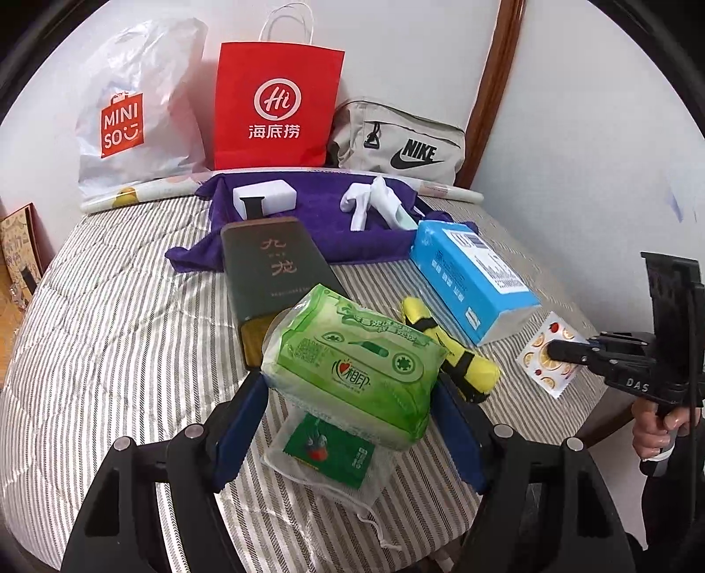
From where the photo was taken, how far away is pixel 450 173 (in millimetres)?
571

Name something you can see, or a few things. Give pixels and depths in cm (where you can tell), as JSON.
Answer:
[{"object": "green tissue pack", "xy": [353, 362], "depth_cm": 10.6}, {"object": "striped bed", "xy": [110, 353]}, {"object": "purple cloth", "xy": [317, 220], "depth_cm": 36.5}, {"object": "green packet", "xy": [328, 450], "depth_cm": 16.2}, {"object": "thin fruit-patterned packet", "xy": [547, 357], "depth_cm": 20.1}, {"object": "dark box", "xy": [273, 273], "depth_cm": 18.5}]

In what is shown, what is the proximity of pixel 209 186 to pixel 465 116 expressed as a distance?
764 mm

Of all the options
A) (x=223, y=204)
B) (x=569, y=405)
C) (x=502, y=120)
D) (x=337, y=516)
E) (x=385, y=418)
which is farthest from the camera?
(x=502, y=120)

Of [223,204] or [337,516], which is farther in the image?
[223,204]

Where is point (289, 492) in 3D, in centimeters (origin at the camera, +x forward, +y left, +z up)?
(14.0, 3.7, -11.9)

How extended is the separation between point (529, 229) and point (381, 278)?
1.919 feet

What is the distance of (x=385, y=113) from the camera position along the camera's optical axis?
465 mm

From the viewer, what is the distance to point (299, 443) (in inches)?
6.35

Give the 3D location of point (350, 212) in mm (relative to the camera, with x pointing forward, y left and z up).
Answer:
(403, -4, 146)

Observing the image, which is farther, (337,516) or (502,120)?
(502,120)

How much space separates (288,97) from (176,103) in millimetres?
202

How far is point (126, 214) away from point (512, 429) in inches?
20.26

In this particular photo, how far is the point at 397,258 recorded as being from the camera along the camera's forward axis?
1.125 feet

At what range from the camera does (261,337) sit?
0.563 feet

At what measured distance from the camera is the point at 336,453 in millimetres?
162

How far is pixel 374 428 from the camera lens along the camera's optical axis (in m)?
0.098

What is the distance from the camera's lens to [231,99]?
33.5 cm
